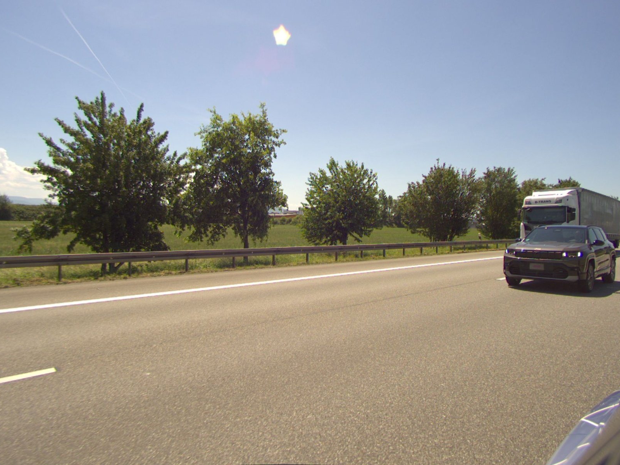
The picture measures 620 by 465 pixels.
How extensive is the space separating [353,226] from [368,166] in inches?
168

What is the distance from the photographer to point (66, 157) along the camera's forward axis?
44.9 feet

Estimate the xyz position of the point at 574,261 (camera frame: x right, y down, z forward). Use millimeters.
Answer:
(6323, 677, 9684)

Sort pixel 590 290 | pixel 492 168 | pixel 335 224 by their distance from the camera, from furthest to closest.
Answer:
pixel 492 168 → pixel 335 224 → pixel 590 290

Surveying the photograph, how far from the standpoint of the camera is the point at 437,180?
34.2m

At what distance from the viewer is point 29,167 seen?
13386mm

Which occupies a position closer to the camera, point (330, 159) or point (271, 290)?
point (271, 290)

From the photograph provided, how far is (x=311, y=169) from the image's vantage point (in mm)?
29489

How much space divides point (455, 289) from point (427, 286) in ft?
2.23

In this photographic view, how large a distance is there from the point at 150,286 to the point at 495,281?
372 inches

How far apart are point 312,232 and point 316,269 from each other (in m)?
12.5

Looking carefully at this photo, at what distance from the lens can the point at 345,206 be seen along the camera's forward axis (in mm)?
26274

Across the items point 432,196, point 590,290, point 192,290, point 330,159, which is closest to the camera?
point 192,290

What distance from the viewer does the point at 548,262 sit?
390 inches

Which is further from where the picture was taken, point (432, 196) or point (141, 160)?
point (432, 196)

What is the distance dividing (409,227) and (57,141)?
28015mm

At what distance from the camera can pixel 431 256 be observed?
20.7 m

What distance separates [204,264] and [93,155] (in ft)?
19.2

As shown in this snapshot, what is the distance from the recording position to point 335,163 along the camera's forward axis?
27.7 meters

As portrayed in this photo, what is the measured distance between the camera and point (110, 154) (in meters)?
14.2

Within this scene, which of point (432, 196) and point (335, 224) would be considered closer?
point (335, 224)

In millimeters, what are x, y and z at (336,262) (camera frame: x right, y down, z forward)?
(1127, 1266, 16658)

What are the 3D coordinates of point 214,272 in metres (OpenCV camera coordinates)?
(-3.15, 1.30, 12.57)
